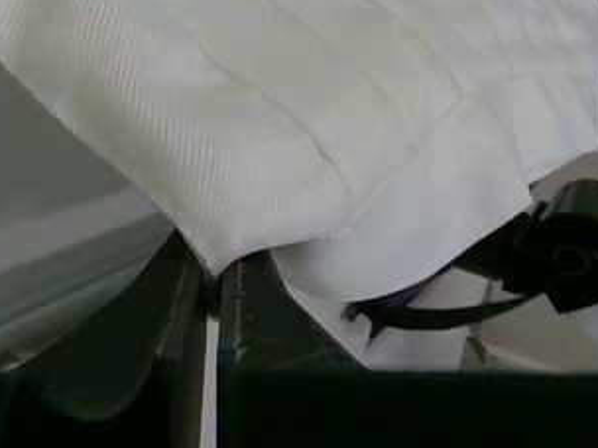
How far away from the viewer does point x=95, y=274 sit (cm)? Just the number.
24.6
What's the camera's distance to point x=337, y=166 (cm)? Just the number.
14.0
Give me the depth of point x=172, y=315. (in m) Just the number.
0.098
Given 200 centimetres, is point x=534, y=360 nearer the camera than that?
Yes.
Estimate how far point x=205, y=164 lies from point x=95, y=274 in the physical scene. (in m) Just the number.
0.141
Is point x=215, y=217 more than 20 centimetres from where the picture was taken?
No.
